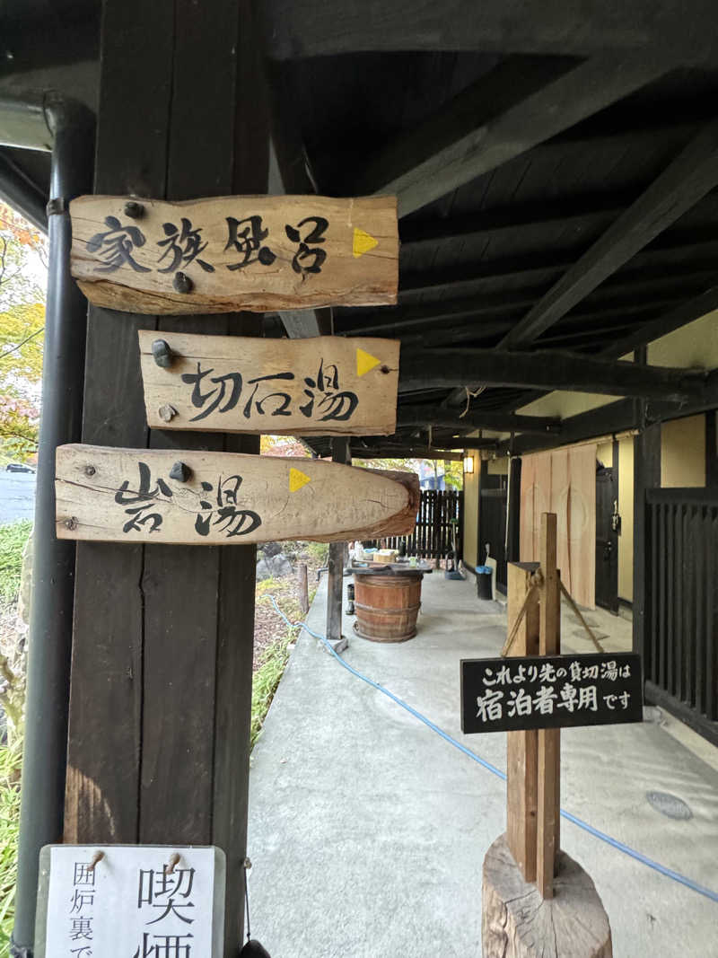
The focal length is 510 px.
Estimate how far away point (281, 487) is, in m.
0.82
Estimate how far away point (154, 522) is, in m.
0.80
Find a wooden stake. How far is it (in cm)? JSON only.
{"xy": [547, 737], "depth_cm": 123.1}
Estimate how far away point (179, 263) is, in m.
0.82
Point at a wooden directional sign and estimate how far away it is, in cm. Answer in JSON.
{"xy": [224, 497], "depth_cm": 80.6}
